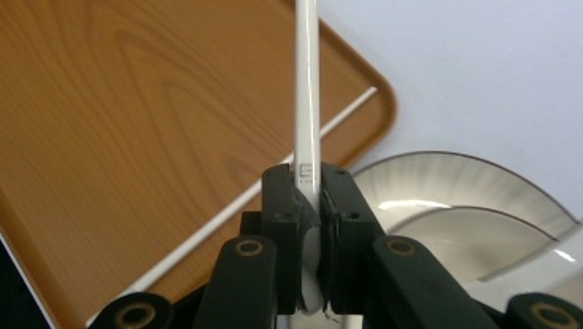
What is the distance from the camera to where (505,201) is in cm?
22.1

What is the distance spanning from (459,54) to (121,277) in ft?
0.971

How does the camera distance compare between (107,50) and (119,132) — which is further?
(107,50)

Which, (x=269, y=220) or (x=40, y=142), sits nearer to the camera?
(x=269, y=220)

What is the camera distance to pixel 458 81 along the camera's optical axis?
27.2 cm

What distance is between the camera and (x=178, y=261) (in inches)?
8.42

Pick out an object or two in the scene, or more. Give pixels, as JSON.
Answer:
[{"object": "chopstick", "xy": [307, 86]}]

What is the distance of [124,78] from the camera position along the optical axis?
257 millimetres

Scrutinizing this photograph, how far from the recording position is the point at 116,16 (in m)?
0.276

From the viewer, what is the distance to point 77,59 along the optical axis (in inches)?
10.28

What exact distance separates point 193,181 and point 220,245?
0.155 ft

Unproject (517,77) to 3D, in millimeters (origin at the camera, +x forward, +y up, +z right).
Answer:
(276, 67, 174)

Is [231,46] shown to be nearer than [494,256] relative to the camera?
No

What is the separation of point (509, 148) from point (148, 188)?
10.09 inches

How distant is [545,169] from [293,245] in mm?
250

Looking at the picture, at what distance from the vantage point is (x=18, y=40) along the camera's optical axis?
26.5 cm

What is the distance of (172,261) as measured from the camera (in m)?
0.213

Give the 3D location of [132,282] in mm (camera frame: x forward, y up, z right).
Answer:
(209, -74, -100)
